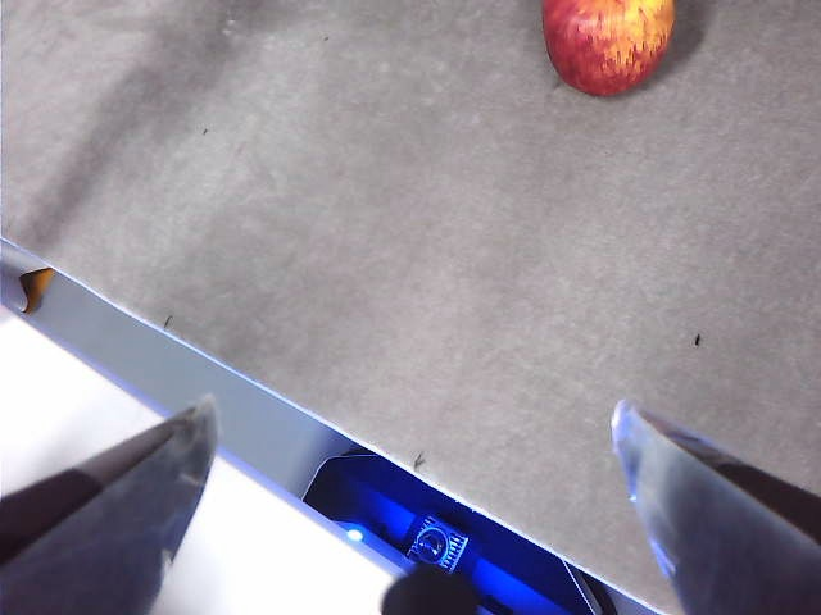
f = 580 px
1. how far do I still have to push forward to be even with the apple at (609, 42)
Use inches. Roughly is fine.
9 in
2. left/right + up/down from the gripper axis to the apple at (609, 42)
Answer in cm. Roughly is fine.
Right: 10 cm; up: 9 cm
